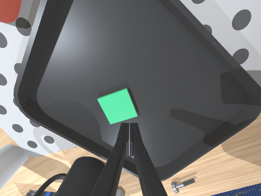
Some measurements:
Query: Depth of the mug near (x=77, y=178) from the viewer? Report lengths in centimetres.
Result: 18 cm
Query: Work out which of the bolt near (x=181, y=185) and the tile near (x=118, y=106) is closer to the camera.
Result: The tile
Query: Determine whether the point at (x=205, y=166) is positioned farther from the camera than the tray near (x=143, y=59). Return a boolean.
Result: True
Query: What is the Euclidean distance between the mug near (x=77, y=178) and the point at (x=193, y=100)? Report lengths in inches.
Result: 10 in
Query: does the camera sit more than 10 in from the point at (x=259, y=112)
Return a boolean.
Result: False
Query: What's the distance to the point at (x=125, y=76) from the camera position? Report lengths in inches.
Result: 6 in
